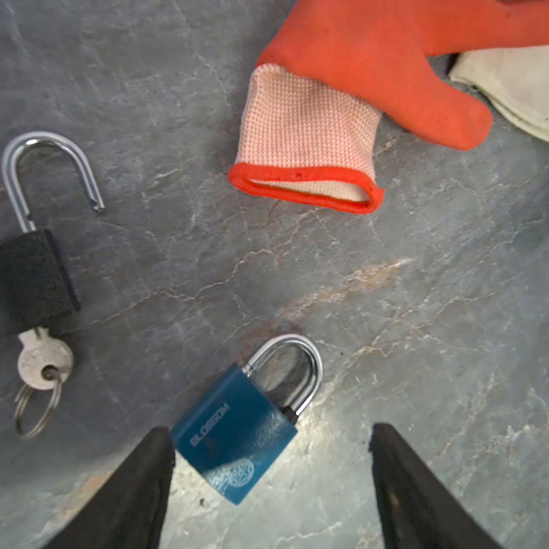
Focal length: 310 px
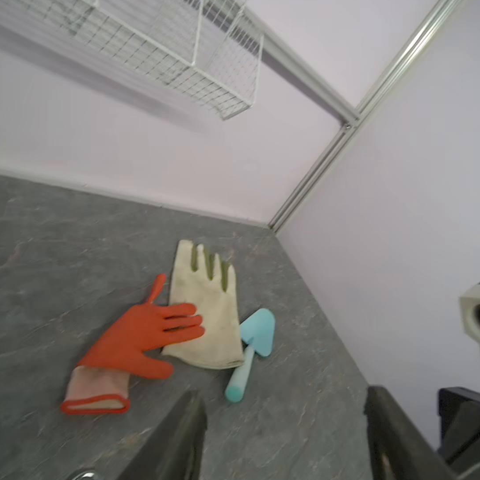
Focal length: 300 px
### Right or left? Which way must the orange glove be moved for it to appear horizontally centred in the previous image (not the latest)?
left

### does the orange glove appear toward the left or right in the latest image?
left

